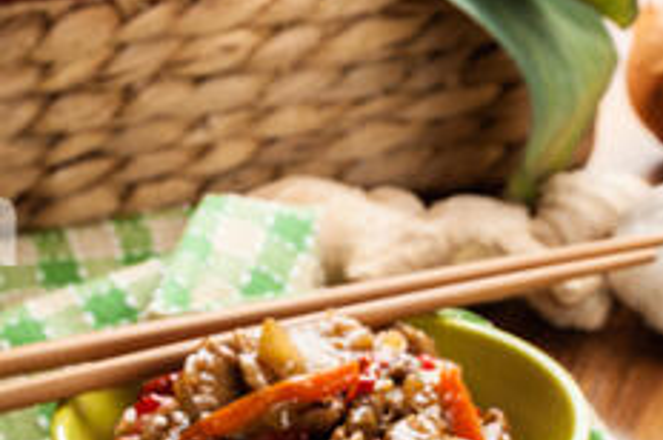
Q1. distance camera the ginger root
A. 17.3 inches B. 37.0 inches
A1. B

